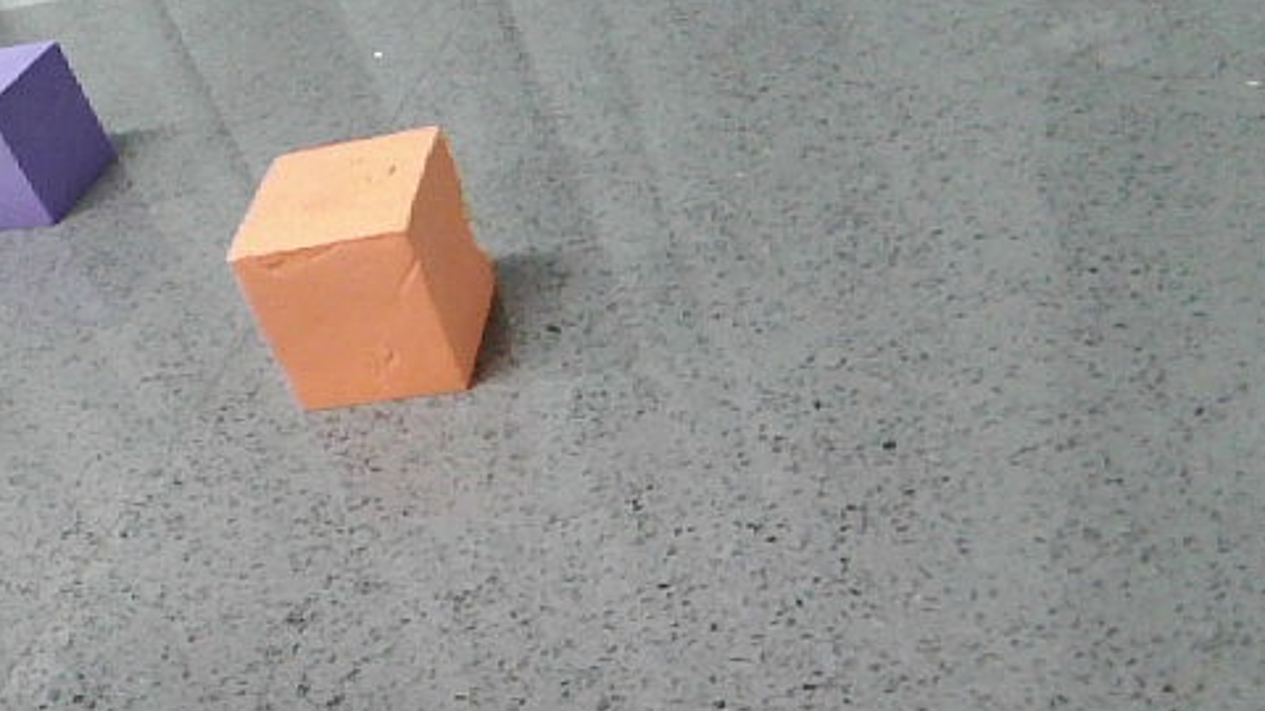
Looking at the picture, what's the actual width of the orange cube near x=365, y=272?
Answer:
8.1 centimeters.
Identify whichever of the purple cube near x=1, y=135 and the orange cube near x=365, y=272 lies farther from the camera.
Answer:
The purple cube.
I'd like to know the distance between the orange cube near x=365, y=272 and the purple cube near x=1, y=135.
Answer:
26.3 centimeters.
